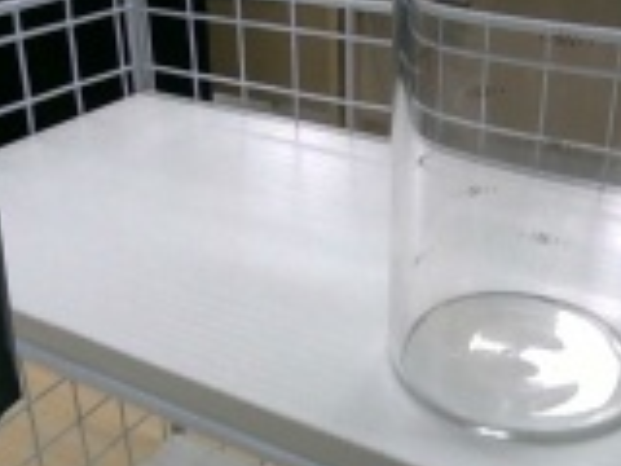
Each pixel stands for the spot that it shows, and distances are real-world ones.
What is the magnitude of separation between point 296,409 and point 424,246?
44 mm

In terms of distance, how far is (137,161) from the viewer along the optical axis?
1.001 feet

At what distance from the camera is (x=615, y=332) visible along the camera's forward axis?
6.41 inches

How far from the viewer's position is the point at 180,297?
22.1 cm

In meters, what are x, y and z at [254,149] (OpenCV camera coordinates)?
(-0.021, -0.031, 0.313)

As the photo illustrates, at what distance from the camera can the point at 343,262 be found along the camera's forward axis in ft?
0.773

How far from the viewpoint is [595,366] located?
0.165 m

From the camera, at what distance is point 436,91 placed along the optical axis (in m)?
0.155

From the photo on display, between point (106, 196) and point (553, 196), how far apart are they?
16.8cm

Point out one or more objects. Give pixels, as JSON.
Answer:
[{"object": "clear glass cylinder", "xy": [537, 99]}]

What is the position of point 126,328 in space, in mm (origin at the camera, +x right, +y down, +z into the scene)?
(-45, 23, 209)

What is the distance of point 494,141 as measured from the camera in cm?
15.2

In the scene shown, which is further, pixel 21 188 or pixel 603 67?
pixel 21 188

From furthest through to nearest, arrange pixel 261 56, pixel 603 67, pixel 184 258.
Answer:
pixel 261 56, pixel 184 258, pixel 603 67

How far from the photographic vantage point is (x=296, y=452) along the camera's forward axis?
0.181 meters

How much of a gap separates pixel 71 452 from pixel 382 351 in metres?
0.318

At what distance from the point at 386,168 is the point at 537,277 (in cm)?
14.0
